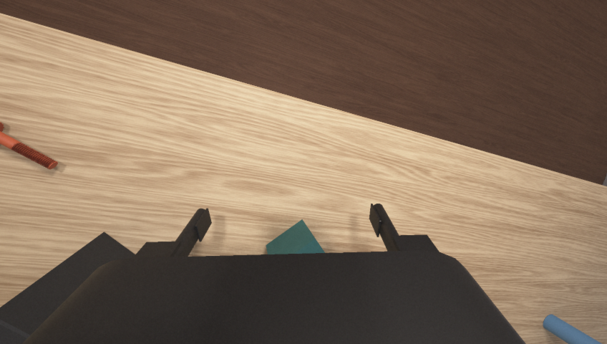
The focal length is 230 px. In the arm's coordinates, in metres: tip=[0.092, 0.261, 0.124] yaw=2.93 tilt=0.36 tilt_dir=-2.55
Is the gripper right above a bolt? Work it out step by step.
Bolt: pixel (26, 150)
Where the gripper would land: (277, 192)
Offset right in the image ~ -0.147 m
Offset up in the image ~ 0.042 m
Image right, in the arm's axes = (cos(yaw), sin(yaw)) = (cos(2.93), sin(2.93)) = (-0.978, 0.210)
Image up, in the arm's axes = (-sin(yaw), cos(yaw)) = (-0.210, -0.978)
Move = offset right * image right + offset up * image up = -0.147 * (-0.978, 0.210) + 0.042 * (-0.210, -0.978) = (0.135, -0.072) m
Target = tip + move = (0.092, 0.261) + (0.135, -0.072) = (0.227, 0.189) m
Distance to move = sqrt(0.135**2 + (-0.072)**2) = 0.153 m
Lined up (within 0.02 m)? 0.153 >= 0.02, so no
